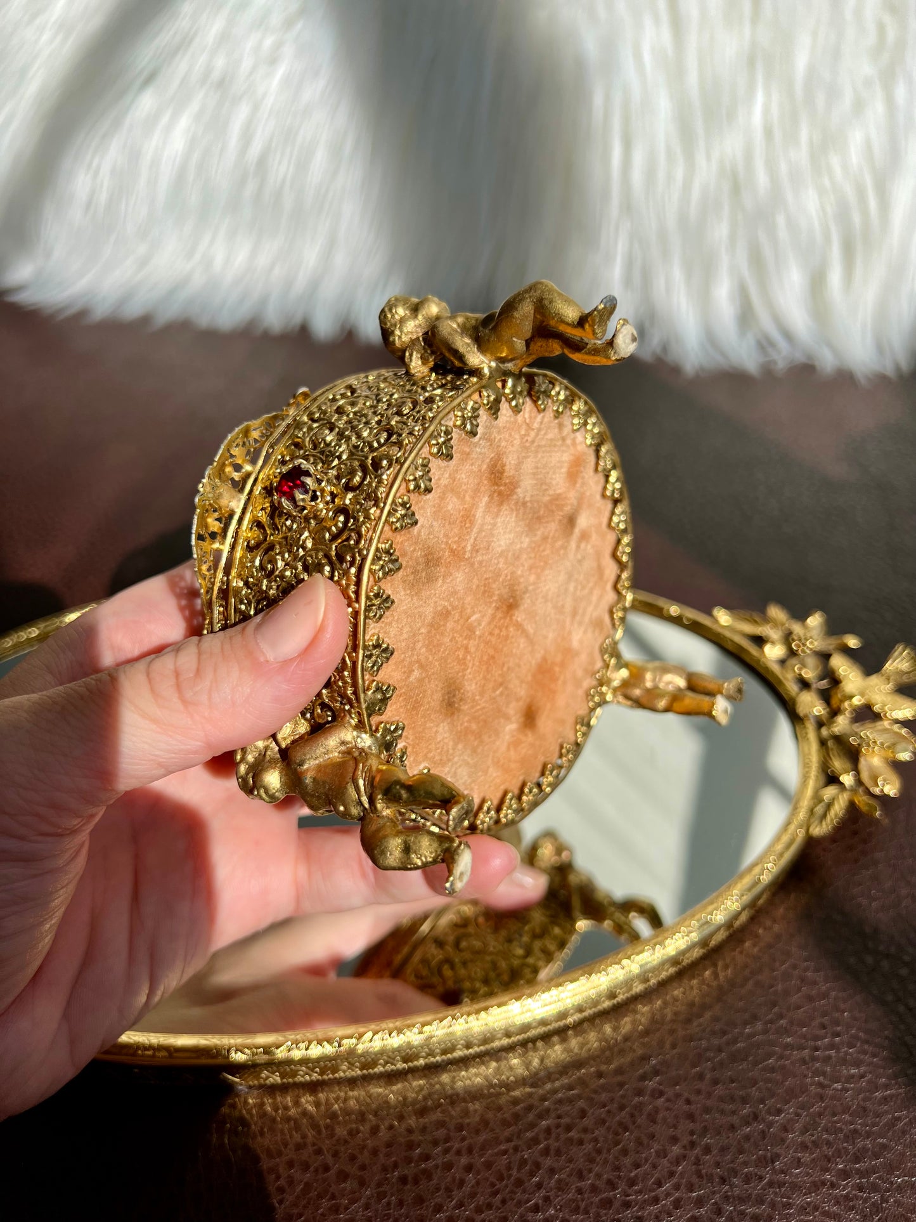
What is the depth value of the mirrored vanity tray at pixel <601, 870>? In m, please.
0.409 meters
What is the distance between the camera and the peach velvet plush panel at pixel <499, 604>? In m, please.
0.354 meters
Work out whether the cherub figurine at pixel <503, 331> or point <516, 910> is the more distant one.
Point <516, 910>
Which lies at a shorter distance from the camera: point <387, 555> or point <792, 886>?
Point <387, 555>
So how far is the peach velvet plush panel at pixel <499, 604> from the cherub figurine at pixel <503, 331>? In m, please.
0.058 meters
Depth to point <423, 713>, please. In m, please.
0.341 meters
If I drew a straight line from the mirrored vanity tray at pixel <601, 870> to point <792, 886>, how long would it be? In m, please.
0.047 meters
